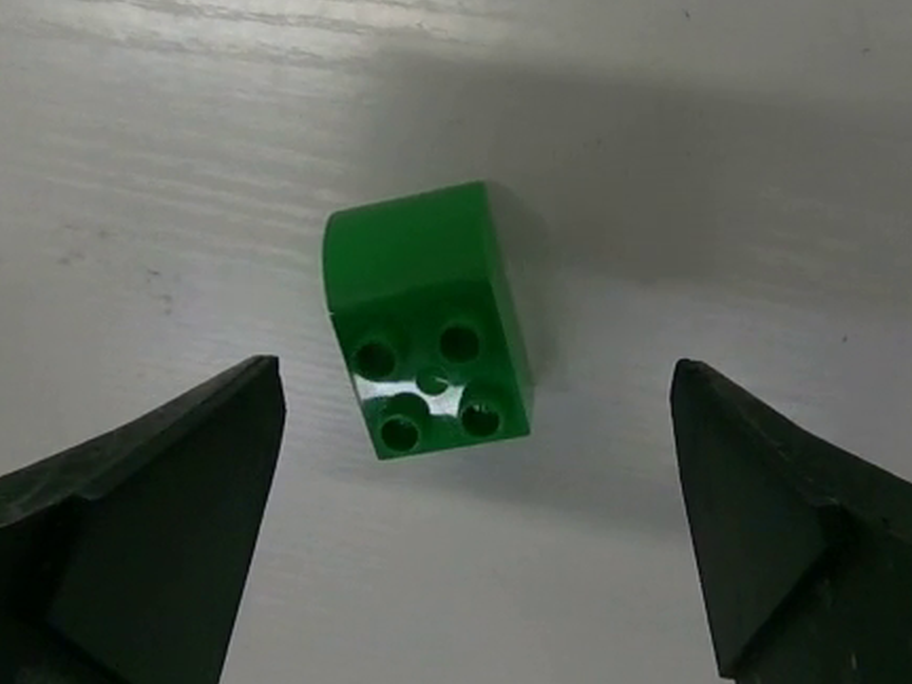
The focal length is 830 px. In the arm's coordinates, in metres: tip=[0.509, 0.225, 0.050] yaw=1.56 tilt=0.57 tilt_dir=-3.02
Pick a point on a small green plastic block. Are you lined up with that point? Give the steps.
Small green plastic block: pixel (414, 277)
Going straight down, the gripper lands at: (476, 371)
Offset right in the image: about -0.011 m
Offset up in the image: about 0.017 m
Image right, in the arm's axes = (cos(yaw), sin(yaw)) = (cos(1.56), sin(1.56)) = (0.011, 1.000)
Image up, in the arm's axes = (-sin(yaw), cos(yaw)) = (-1.000, 0.011)
Move = offset right * image right + offset up * image up = -0.011 * (0.011, 1.000) + 0.017 * (-1.000, 0.011) = (-0.017, -0.011) m
New position = tip + move = (0.509, 0.225) + (-0.017, -0.011) = (0.492, 0.214) m
Length of the move = sqrt((-0.017)^2 + (-0.011)^2) = 0.02025 m
Lined up (within 0.02 m)? 0.02025 >= 0.02, so no
